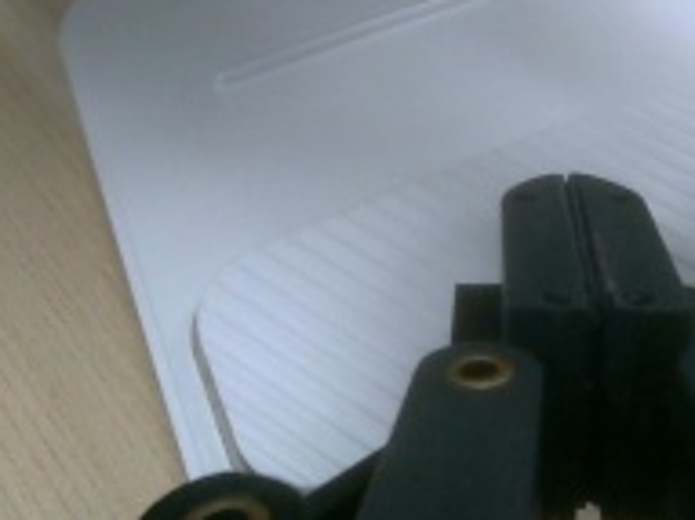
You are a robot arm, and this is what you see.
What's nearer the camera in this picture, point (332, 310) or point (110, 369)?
point (332, 310)

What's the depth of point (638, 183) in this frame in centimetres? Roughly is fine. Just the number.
11

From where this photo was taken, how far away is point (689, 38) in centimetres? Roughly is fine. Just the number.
13

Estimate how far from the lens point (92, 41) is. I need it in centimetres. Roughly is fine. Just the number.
15

